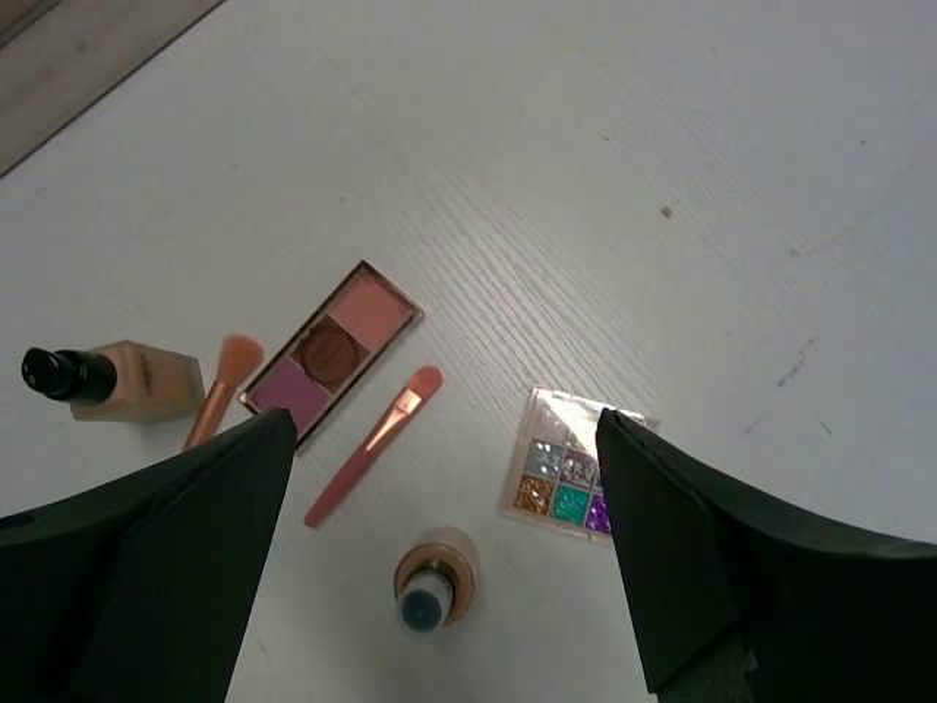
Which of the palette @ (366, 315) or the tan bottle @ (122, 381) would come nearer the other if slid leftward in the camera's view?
The palette

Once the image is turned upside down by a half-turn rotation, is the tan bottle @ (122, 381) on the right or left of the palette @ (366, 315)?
Right

